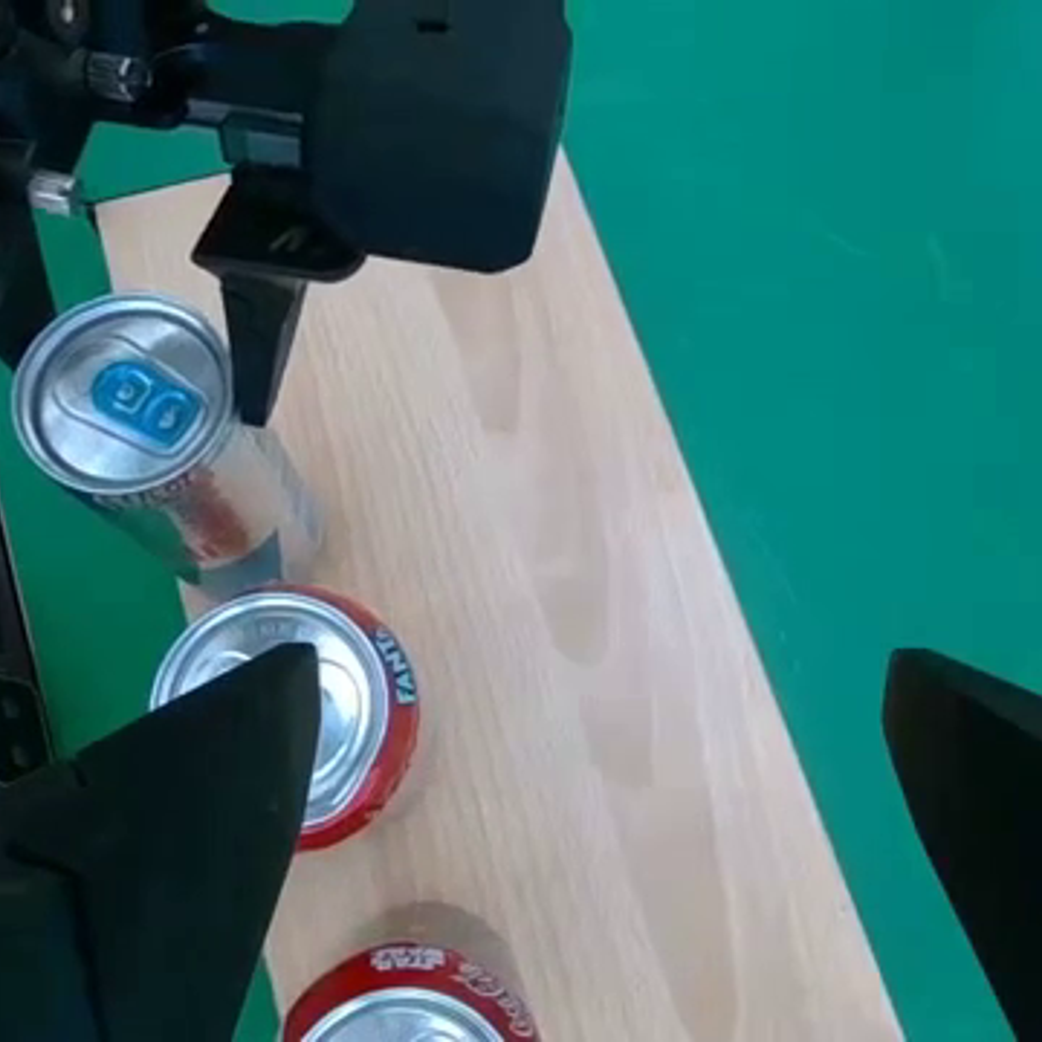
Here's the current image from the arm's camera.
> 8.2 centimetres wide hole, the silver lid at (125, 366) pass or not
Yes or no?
Yes.
